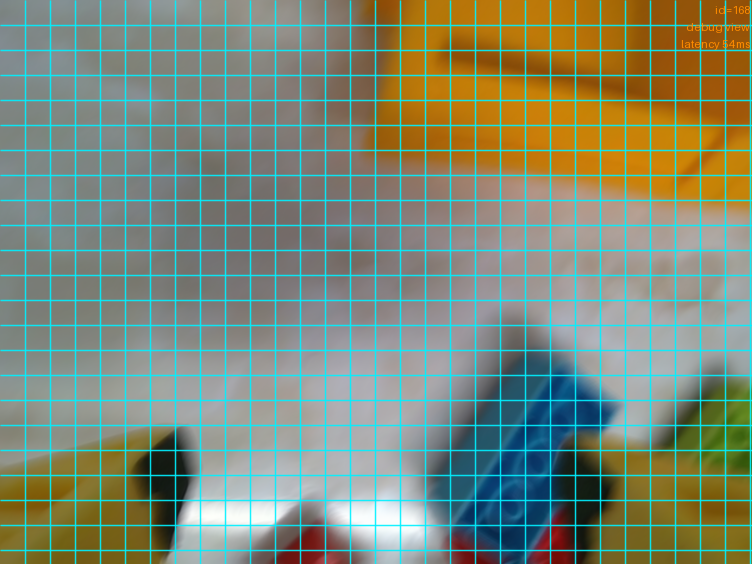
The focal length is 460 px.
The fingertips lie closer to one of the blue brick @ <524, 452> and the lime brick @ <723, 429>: the blue brick.
